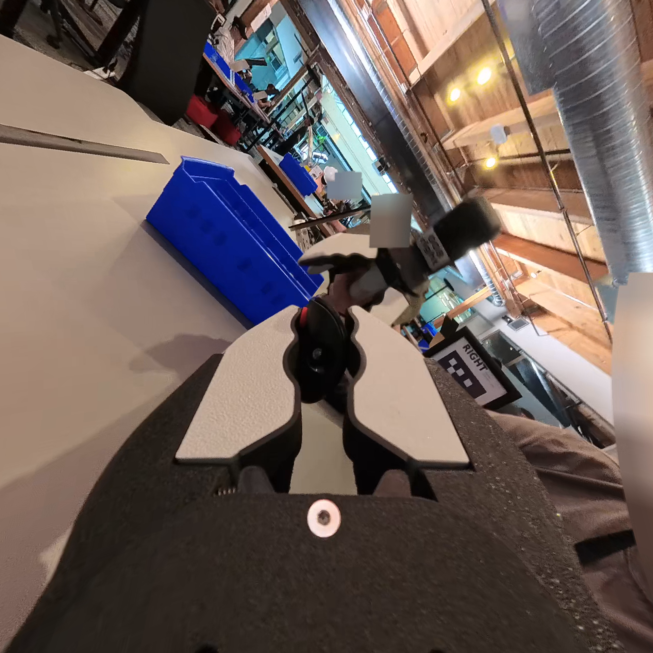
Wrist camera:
If I drew a straight line from pixel (0, 133) to pixel (495, 50), how long would it be?
A) 196.9 in
B) 281.7 in

A

Report the depth value at pixel (237, 276).
A) 16.0 in
B) 5.5 in
C) 9.4 in

A

What's the distance to pixel (0, 133) from the camera position?
A) 15.8 in
B) 4.8 in
C) 7.1 in
D) 10.6 in

D

